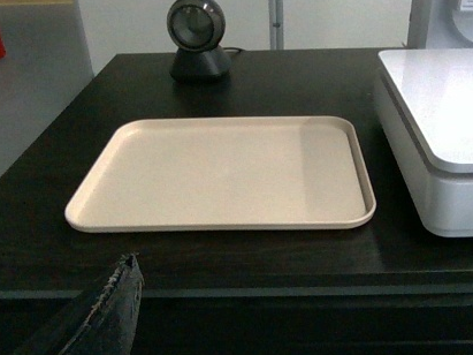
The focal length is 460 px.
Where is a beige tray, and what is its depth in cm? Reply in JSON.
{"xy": [221, 173], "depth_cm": 51.5}
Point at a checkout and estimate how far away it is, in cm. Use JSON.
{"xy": [251, 269], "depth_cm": 39.3}
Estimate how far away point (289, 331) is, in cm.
39.7
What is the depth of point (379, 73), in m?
0.575
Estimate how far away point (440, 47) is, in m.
0.678
